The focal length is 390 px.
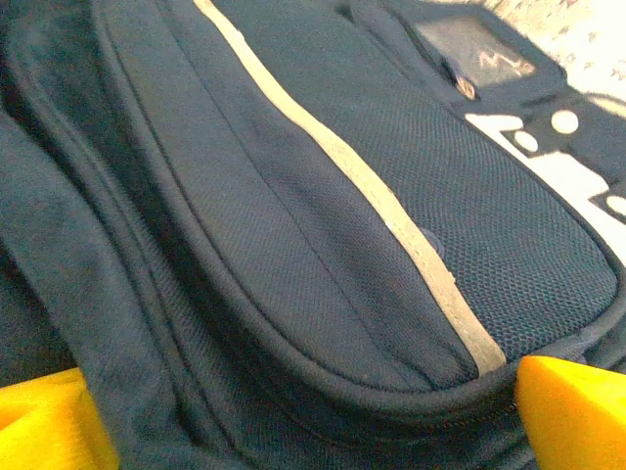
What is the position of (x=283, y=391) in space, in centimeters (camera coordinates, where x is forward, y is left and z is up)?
(9.5, 0.9, -3.8)

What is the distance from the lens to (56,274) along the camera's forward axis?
92 mm

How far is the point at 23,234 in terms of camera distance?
96mm

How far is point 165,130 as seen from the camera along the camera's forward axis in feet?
0.39

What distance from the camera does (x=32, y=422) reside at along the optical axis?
64mm

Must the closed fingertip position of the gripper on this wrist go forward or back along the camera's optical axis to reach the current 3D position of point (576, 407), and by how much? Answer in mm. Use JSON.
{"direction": "back", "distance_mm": 21}

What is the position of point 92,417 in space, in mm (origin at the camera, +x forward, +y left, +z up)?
(78, 46, -37)

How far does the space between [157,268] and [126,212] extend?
1.9 centimetres

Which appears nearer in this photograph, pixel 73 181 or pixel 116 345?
pixel 116 345

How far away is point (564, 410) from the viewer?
75 millimetres

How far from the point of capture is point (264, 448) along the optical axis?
0.09 metres

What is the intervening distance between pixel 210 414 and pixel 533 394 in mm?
74

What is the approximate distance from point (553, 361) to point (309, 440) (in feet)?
0.20

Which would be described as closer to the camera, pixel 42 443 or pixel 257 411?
pixel 42 443

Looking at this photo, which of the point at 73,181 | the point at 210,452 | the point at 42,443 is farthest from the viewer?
the point at 73,181

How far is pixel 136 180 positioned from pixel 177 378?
0.197 feet

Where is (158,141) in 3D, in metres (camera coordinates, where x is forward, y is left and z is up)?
(0.117, 0.049, 0.029)

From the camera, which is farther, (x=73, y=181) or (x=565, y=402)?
(x=73, y=181)

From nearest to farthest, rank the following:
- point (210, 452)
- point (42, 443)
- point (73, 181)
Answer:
point (42, 443) → point (210, 452) → point (73, 181)

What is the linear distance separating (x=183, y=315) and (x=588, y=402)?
89 mm

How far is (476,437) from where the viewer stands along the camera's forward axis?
97 millimetres

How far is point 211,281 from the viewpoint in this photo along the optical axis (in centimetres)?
9.7

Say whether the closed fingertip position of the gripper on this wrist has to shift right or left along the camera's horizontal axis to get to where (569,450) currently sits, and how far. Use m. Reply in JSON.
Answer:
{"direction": "right", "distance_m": 0.048}

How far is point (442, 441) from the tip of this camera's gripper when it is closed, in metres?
0.04

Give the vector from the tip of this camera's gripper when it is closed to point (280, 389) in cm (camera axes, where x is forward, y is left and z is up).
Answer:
(0.2, 1.1, -0.3)

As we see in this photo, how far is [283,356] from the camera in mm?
89
